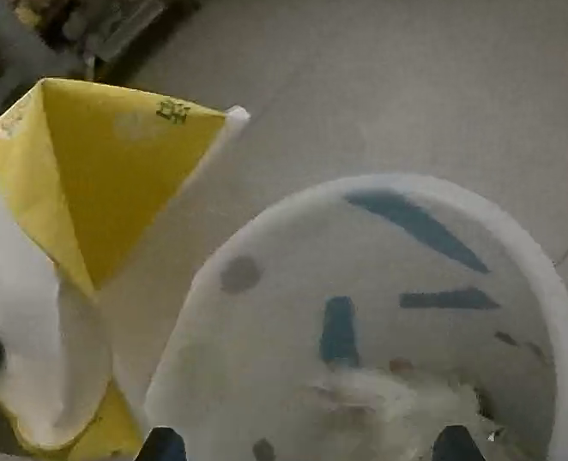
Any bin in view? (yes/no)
Yes
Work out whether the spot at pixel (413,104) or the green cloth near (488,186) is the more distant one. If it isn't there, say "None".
None
